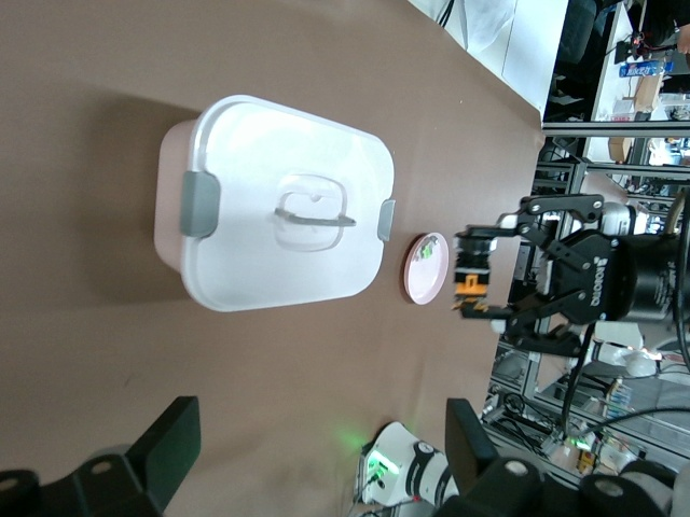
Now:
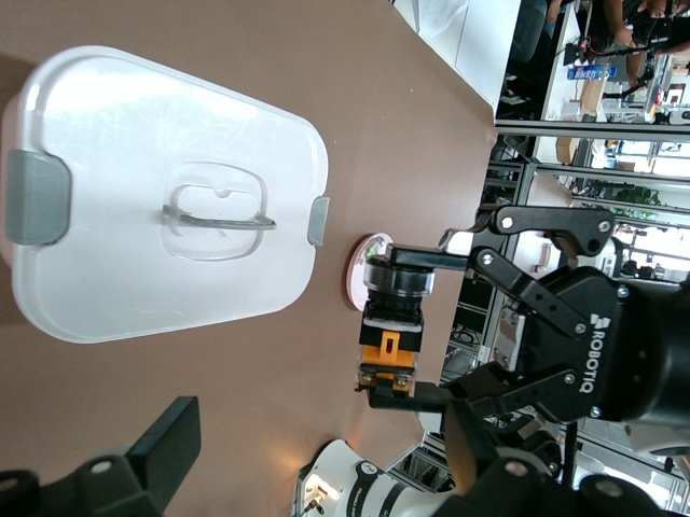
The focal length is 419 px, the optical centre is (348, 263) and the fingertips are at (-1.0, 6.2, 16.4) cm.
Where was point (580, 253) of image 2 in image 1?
[585, 222]
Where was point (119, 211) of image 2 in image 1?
[247, 213]
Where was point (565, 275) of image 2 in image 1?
[577, 235]
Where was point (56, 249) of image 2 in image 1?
[209, 240]
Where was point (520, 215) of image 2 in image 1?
[544, 203]
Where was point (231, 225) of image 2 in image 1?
[322, 223]
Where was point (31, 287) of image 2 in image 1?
[194, 267]
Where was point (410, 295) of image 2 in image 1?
[481, 254]
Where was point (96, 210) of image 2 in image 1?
[234, 212]
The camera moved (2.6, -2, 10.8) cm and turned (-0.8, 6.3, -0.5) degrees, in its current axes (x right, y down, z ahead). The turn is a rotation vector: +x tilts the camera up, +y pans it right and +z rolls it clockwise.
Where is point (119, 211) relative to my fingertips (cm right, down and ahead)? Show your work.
In image 1: (247, 213)
Lens distortion: small
Without the rotation = (247, 213) rotated by (0.8, -6.3, 0.5) degrees = (197, 204)
Disparity in x = 197 − 119 = 78 px
Pixels from centre = 197 − 348 = -151 px
Depth = (focal length × move right − pixels from centre × move ahead) ÷ disparity = (419 × 2.6 − (-151) × 10.8) ÷ 78 = (1089.4 − (-1630.8)) ÷ 78 = 2720.2 ÷ 78 = 34.9 cm
Right of the camera ≈ -19.3 cm
Down from the camera ≈ -4.3 cm
Offset = (right, down, depth) − fingertips = (-19.3, -4.3, 34.9) − (-1.0, 6.2, 16.4) = (-18.3, -10.5, 18.5) cm
Between the fingers? no
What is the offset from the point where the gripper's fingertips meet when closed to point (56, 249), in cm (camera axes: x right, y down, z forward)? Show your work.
In image 1: (209, 240)
Lens distortion: small
Without the rotation = (209, 240) rotated by (0.8, -6.3, 0.5) degrees = (156, 231)
Disparity in x = 156 − 56 = 100 px
Pixels from centre = 156 − 348 = -192 px
Depth = (focal length × move right − pixels from centre × move ahead) ÷ disparity = (419 × 2.6 − (-192) × 10.8) ÷ 100 = (1089.4 − (-2073.6)) ÷ 100 = 3163 ÷ 100 = 31.6 cm
Right of the camera ≈ -22.3 cm
Down from the camera ≈ -1.1 cm
Offset = (right, down, depth) − fingertips = (-22.3, -1.1, 31.6) − (-1.0, 6.2, 16.4) = (-21.3, -7.3, 15.2) cm
Between the fingers? no
